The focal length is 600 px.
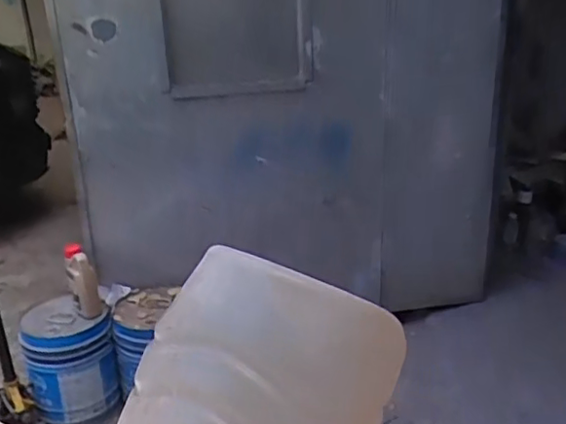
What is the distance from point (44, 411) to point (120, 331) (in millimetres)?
330

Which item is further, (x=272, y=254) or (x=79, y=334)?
(x=272, y=254)

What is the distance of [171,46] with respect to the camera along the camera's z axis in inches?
64.54

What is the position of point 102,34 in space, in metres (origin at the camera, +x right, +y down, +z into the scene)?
(-0.483, -0.477, 1.617)

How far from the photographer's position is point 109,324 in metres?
1.81

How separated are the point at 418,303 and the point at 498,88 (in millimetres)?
872

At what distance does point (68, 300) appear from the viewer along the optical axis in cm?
183.7

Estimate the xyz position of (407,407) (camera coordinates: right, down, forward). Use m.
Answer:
(0.364, 0.572, 1.760)

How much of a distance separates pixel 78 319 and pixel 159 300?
0.25 m

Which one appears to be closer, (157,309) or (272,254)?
(157,309)

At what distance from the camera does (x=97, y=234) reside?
2093mm

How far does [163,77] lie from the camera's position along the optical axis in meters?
1.67

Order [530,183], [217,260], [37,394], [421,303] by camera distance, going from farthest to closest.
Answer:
1. [530,183]
2. [421,303]
3. [37,394]
4. [217,260]

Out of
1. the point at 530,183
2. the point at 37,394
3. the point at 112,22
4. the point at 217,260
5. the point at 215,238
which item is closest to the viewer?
the point at 217,260

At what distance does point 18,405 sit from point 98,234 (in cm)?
61.3

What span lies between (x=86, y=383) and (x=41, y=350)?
174 millimetres

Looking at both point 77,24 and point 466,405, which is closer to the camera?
point 77,24

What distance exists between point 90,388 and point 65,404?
0.261 feet

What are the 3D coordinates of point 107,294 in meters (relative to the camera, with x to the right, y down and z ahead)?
(-0.557, 0.262, 1.916)

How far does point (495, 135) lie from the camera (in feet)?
7.94

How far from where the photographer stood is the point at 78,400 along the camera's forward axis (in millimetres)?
1809

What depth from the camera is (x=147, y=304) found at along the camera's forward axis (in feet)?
6.23

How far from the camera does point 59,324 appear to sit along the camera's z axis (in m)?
1.76
